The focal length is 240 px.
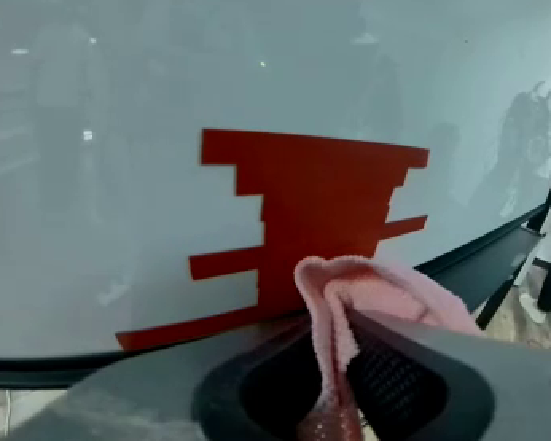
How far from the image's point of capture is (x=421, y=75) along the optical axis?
8.4 centimetres

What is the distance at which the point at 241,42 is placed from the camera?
0.06 m

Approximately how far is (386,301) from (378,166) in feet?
0.21

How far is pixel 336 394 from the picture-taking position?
92 millimetres

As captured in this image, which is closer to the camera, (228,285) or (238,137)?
(238,137)

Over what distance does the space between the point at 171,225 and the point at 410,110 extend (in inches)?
4.30

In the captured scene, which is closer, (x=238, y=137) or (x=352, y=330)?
(x=238, y=137)

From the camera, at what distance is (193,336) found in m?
0.12

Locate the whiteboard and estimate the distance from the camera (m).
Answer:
(131,16), 0.048 m

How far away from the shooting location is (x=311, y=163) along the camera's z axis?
8.5 cm

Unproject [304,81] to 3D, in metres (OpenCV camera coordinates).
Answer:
(0.009, -0.046, 0.072)

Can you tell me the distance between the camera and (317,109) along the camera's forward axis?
0.254 ft

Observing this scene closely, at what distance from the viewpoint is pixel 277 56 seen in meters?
0.07

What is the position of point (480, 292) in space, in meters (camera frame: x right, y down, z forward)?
(0.169, 0.068, 0.158)

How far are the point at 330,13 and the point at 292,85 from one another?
0.03 meters

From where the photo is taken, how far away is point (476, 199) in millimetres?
154

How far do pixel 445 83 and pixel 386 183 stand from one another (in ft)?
0.21

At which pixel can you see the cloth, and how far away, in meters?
(362, 295), 0.107 meters

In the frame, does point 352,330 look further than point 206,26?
Yes
